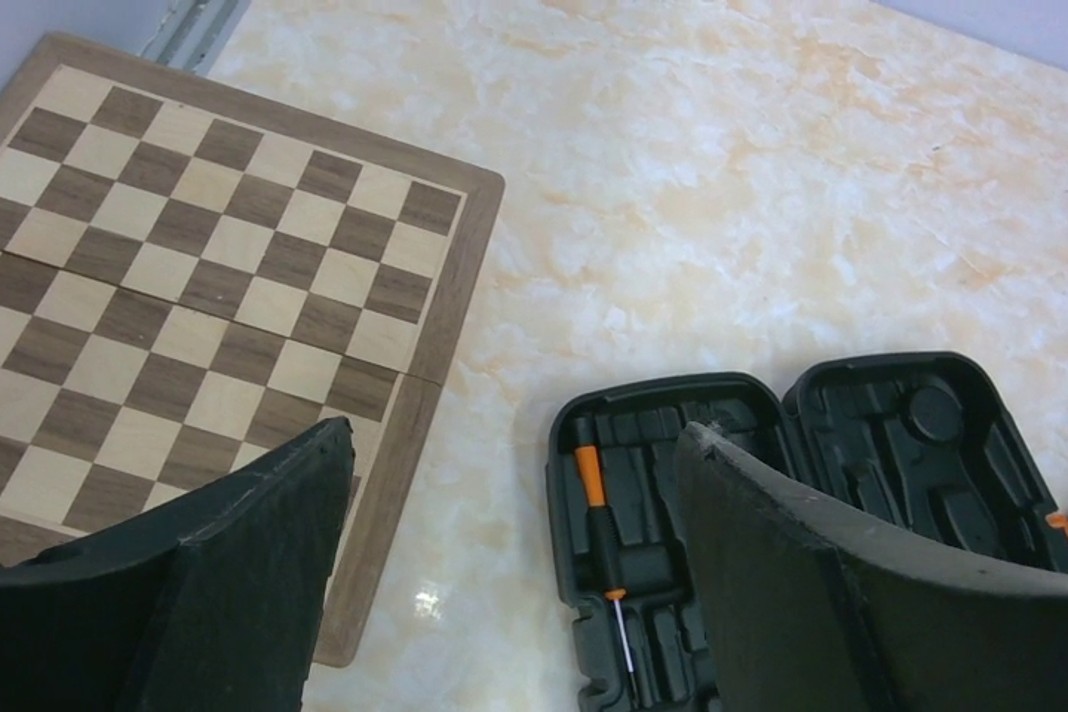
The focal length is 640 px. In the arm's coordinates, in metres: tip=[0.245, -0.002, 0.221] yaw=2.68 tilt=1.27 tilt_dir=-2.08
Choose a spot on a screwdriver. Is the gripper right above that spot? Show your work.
Screwdriver: pixel (600, 518)
Where the gripper would land: (439, 543)
Offset right in the image ~ 0.081 m
Offset up in the image ~ 0.011 m
Image right, in the arm's axes = (cos(yaw), sin(yaw)) = (cos(2.68), sin(2.68)) = (-0.895, 0.445)
Image up, in the arm's axes = (-sin(yaw), cos(yaw)) = (-0.445, -0.895)
Move = offset right * image right + offset up * image up = 0.081 * (-0.895, 0.445) + 0.011 * (-0.445, -0.895) = (-0.077, 0.026) m
Goal = tip + move = (0.245, -0.002) + (-0.077, 0.026) = (0.168, 0.024) m
Distance to move = sqrt((-0.077)**2 + 0.026**2) = 0.081 m
Lined up (within 0.02 m)? 0.081 >= 0.02, so no
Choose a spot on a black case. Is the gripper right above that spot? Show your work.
Black case: pixel (887, 430)
Where the gripper would land: (439, 543)
Offset right in the image ~ 0.267 m
Offset up in the image ~ 0.069 m
Image right, in the arm's axes = (cos(yaw), sin(yaw)) = (cos(2.68), sin(2.68)) = (-0.895, 0.445)
Image up, in the arm's axes = (-sin(yaw), cos(yaw)) = (-0.445, -0.895)
Move = offset right * image right + offset up * image up = 0.267 * (-0.895, 0.445) + 0.069 * (-0.445, -0.895) = (-0.270, 0.057) m
Goal = tip + move = (0.245, -0.002) + (-0.270, 0.057) = (-0.025, 0.055) m
Distance to move = sqrt((-0.270)**2 + 0.057**2) = 0.276 m
Lined up (within 0.02 m)? 0.276 >= 0.02, so no
